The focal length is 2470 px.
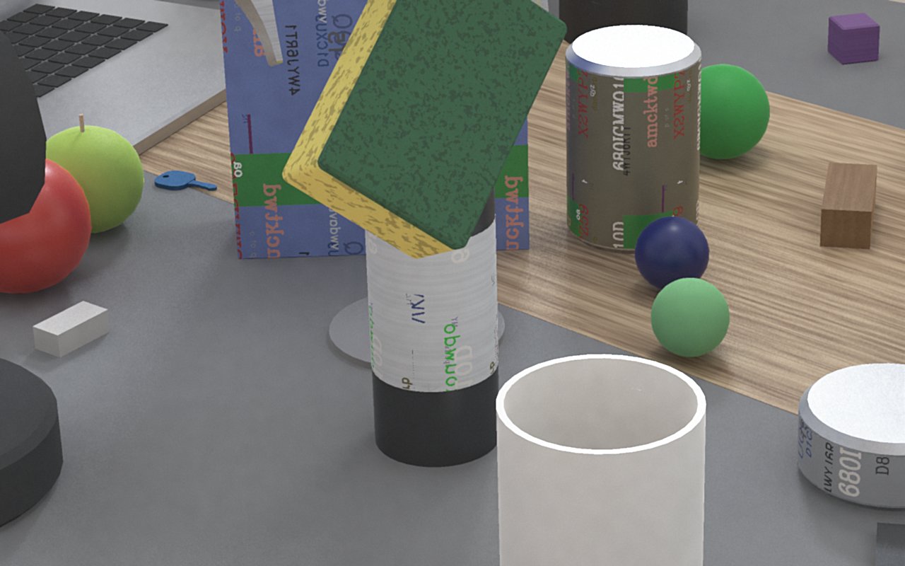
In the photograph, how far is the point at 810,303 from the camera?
1303 mm

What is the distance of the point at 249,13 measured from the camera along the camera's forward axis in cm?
78.8

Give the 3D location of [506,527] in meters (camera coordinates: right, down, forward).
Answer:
(0.023, 0.102, 1.028)

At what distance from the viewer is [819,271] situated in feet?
4.39

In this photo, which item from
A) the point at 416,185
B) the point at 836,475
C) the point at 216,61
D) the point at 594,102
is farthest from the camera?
the point at 216,61

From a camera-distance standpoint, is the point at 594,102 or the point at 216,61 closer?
the point at 594,102

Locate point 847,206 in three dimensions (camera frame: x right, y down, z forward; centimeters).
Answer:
(21.7, -4.2, 135.9)

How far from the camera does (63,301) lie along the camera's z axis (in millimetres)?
1331

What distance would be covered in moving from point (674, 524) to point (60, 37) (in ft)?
2.64

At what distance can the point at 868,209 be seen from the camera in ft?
4.45

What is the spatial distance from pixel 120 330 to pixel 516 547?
1.148 feet

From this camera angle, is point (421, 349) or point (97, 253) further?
point (97, 253)

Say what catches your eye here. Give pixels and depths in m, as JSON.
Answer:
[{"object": "can", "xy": [631, 133], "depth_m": 1.330}, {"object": "block", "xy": [853, 38], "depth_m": 1.617}]

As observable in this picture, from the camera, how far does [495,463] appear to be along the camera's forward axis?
45.61 inches

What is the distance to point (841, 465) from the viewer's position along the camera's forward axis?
3.628 feet

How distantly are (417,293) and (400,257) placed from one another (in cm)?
1.8

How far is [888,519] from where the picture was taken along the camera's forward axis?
1.10 meters

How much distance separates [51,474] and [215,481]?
0.248 feet
